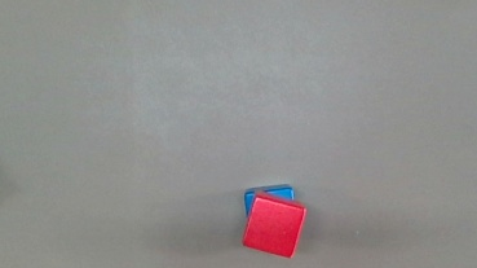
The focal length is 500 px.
the red block distance to camera:
46.2cm.
the red block width:
4.9cm.
the red block at pixel x=274, y=227 to the blue cube at pixel x=286, y=193 straight line:
5.5cm.
